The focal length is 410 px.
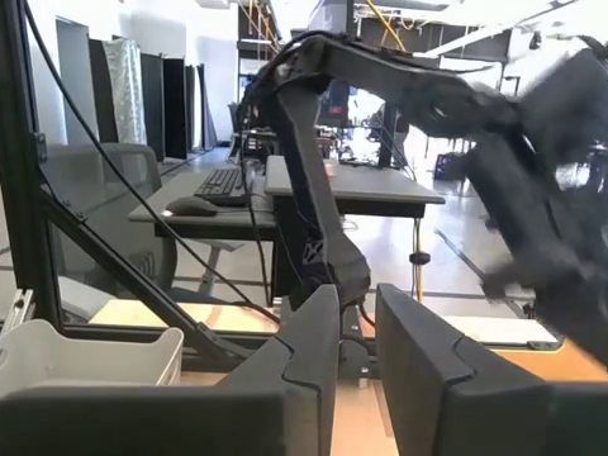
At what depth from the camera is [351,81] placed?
1.465 feet

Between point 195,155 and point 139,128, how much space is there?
2.434ft

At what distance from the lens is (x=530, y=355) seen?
545mm

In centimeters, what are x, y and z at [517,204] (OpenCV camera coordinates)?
(16.6, -1.8, 31.0)

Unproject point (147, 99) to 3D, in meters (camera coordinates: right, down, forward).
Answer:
(-1.912, -1.577, 5.093)

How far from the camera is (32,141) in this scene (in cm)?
45.5

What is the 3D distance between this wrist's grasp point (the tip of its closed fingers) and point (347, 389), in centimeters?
45.3

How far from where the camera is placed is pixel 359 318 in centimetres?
63.5

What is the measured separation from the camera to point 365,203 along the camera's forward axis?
1018 mm

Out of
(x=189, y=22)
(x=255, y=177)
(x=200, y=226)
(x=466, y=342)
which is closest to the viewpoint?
(x=466, y=342)

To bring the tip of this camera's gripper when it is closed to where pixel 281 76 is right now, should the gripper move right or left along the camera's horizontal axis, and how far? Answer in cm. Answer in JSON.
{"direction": "left", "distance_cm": 4.1}

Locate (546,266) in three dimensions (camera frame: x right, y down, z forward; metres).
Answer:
(0.172, 0.027, 0.282)

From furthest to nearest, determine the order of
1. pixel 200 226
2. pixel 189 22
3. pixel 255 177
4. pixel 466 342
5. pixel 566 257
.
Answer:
1. pixel 189 22
2. pixel 255 177
3. pixel 200 226
4. pixel 566 257
5. pixel 466 342

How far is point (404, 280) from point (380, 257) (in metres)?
0.396

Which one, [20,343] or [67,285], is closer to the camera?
[20,343]

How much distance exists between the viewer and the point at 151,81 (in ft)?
16.671

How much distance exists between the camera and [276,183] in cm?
105.2

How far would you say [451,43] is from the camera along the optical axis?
4.501m

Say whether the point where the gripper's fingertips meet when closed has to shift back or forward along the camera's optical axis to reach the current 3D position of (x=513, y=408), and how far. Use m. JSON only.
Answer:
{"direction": "back", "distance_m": 0.064}

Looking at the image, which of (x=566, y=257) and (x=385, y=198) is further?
(x=385, y=198)

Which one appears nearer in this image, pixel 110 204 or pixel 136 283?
pixel 136 283

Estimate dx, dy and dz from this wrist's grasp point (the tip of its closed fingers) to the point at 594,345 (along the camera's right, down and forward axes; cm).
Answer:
(19.2, 6.4, 17.2)

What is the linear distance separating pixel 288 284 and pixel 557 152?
0.855m

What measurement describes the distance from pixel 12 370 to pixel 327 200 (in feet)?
1.334

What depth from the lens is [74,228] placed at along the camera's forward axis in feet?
1.589

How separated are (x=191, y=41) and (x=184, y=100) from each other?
708mm

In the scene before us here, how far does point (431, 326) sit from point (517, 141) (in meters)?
0.305
